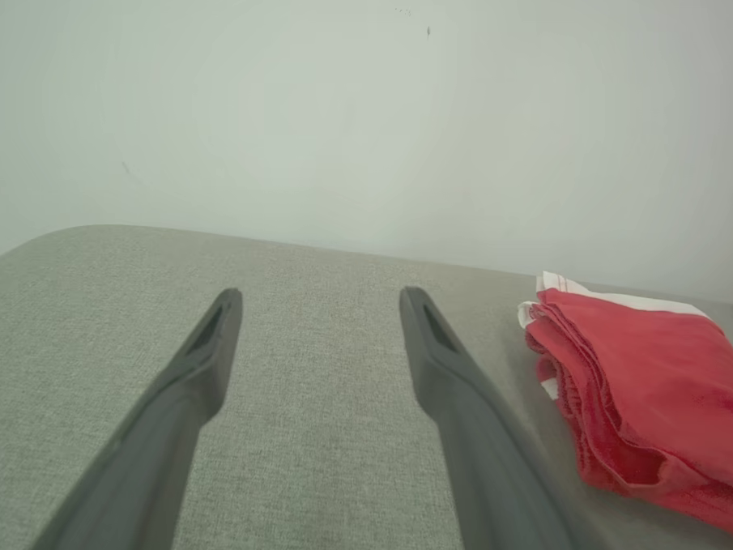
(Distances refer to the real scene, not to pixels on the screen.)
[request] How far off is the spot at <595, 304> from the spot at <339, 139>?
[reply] About 15.4 in apart.
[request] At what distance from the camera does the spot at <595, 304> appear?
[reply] Roughly 12.1 in from the viewpoint.
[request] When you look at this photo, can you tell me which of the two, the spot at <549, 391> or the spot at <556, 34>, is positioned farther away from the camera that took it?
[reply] The spot at <556, 34> is further away.
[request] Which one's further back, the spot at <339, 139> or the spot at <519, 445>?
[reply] The spot at <339, 139> is the more distant one.
